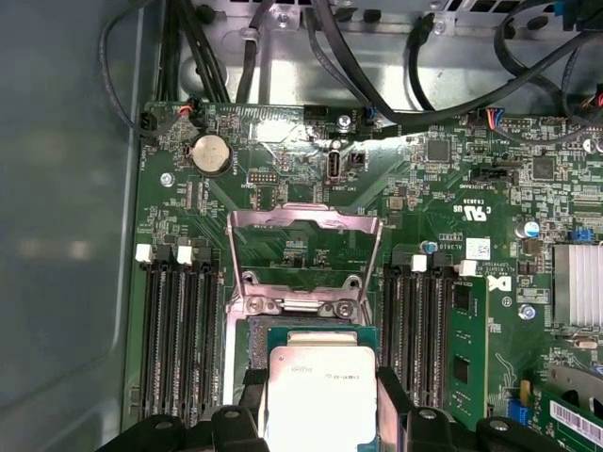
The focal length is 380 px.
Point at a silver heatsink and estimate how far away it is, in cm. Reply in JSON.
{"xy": [578, 263], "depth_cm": 18.7}
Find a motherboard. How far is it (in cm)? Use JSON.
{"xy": [448, 235], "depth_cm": 20.0}
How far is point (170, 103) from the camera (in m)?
0.204
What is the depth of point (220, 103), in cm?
20.6
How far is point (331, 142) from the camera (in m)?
0.202
